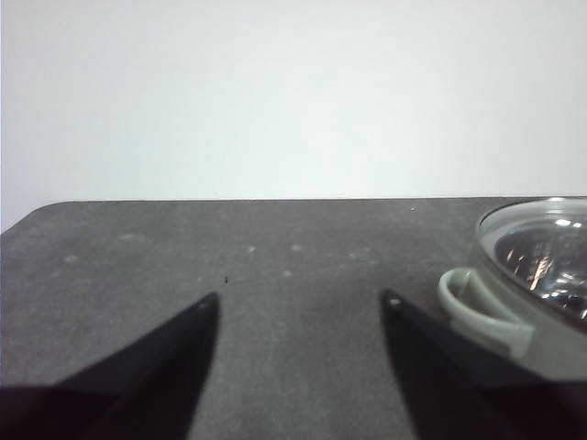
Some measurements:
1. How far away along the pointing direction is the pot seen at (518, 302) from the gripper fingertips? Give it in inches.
The pot seen at (518, 302) is 4.4 in ahead.
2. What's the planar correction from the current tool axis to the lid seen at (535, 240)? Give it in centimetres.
Go 21.2 cm to the right and 7.8 cm down.
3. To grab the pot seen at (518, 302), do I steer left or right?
Pretty sure it's right.
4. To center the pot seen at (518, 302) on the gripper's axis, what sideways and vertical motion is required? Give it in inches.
In the end effector's frame, pointing the fingers straight at the pot seen at (518, 302) calls for a shift of 5.4 in to the right and 2.6 in down.
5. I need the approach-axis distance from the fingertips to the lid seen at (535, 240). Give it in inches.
Around 9.2 in forward.
